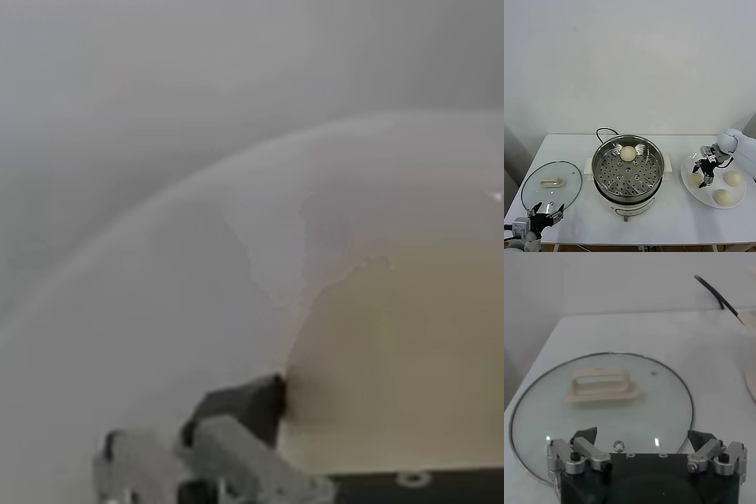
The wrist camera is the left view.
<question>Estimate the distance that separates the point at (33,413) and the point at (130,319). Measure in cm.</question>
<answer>3.4</answer>
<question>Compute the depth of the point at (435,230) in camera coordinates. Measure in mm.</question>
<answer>236</answer>
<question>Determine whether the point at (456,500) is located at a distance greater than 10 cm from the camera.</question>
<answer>yes</answer>
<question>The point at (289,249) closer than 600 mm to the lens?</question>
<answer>yes</answer>
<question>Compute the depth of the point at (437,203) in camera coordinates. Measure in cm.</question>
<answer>23.5</answer>
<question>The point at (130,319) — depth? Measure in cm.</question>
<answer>24.6</answer>
